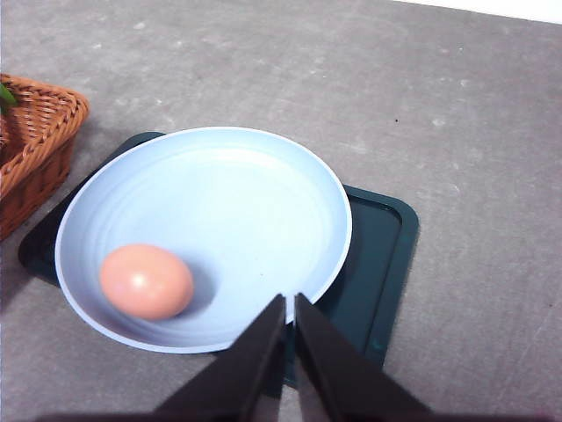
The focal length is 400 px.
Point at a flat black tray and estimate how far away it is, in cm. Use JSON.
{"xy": [382, 246], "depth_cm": 29.2}
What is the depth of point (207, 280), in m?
0.270
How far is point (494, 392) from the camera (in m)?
0.229
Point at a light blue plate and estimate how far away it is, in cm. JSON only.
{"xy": [228, 203], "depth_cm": 31.5}
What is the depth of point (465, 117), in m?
0.397
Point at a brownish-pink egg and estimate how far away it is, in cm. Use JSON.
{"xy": [146, 281], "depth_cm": 22.6}
